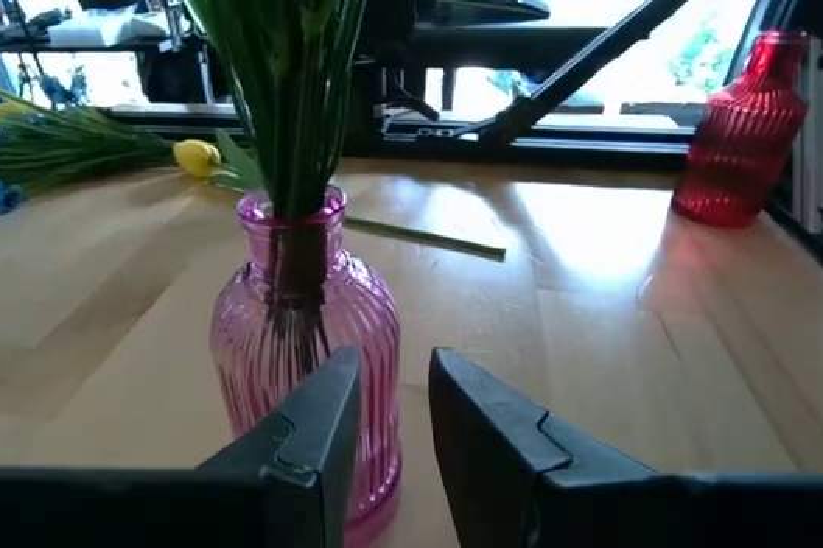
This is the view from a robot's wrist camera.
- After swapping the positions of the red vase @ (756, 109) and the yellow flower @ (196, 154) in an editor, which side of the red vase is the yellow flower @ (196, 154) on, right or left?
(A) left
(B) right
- (B) right
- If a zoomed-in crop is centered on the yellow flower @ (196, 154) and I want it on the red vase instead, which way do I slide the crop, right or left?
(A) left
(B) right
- (B) right
